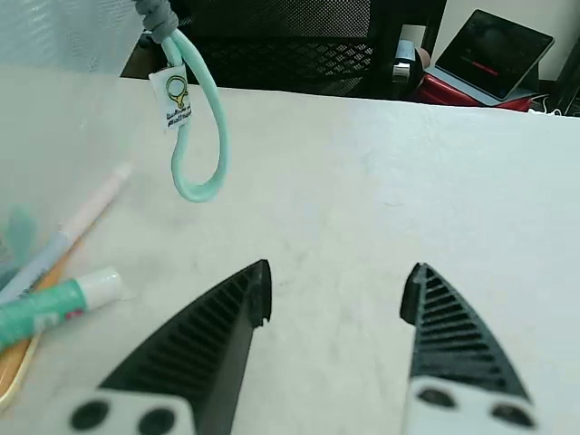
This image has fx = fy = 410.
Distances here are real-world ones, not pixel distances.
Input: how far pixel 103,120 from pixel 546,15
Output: About 68.8 in apart.
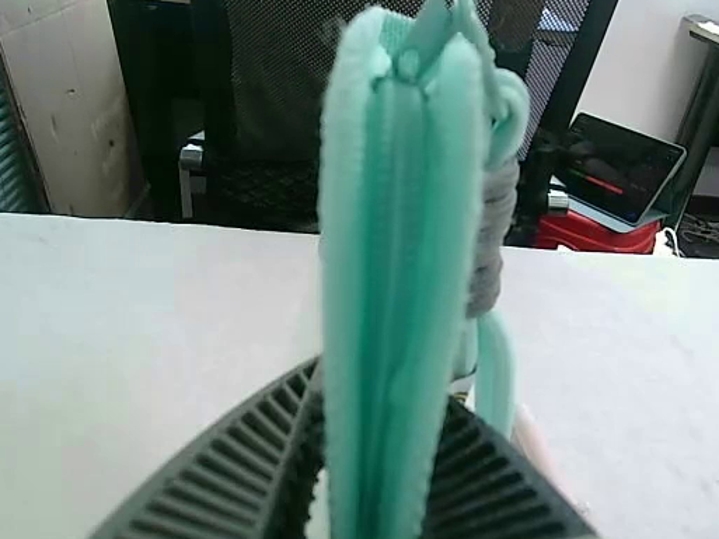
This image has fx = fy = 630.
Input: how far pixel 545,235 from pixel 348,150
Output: About 43.3 in apart.
